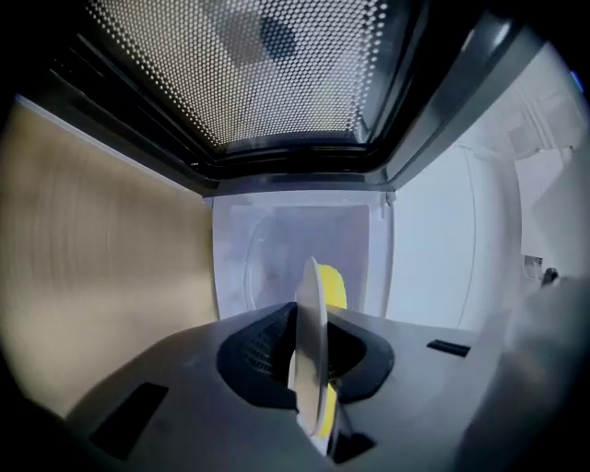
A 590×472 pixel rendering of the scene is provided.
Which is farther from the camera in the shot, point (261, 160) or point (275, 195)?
point (275, 195)

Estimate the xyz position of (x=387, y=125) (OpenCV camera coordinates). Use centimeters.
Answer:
(5.8, -7.1, 6.6)

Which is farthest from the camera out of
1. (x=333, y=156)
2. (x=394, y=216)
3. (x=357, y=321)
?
(x=394, y=216)

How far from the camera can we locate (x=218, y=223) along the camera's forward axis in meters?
0.169

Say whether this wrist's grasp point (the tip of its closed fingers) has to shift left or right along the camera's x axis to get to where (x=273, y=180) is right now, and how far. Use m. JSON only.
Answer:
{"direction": "left", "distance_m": 0.030}

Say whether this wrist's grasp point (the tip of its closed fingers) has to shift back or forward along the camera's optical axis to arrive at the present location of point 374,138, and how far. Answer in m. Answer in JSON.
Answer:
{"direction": "back", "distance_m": 0.029}

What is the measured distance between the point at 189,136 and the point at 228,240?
4.96 inches

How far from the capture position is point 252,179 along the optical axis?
0.395ft

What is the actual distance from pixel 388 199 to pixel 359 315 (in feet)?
0.420

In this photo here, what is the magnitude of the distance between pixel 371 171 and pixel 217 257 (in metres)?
0.202

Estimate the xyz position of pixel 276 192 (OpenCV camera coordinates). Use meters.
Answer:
(-0.024, -0.049, 0.154)

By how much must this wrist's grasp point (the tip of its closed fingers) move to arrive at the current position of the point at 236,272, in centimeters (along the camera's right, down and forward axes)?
(-9.0, -0.3, 6.5)

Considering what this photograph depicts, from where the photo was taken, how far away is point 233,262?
175 millimetres

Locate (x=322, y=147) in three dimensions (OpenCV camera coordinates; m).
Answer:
(0.020, -0.069, 0.097)

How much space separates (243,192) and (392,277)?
7.93 inches

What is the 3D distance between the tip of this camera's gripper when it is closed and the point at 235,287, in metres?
0.114

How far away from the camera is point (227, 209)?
0.168 meters

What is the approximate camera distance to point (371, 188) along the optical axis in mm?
128

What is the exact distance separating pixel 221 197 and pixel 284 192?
0.273 ft

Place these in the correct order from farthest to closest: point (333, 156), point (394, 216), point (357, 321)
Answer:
point (394, 216), point (333, 156), point (357, 321)

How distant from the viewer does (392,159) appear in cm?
8.4

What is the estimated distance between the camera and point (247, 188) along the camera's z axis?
137 millimetres

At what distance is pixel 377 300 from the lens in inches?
5.87

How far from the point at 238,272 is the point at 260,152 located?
0.484 ft

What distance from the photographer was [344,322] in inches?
2.78

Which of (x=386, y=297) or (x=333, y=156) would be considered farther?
(x=386, y=297)

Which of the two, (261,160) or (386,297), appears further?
(386,297)
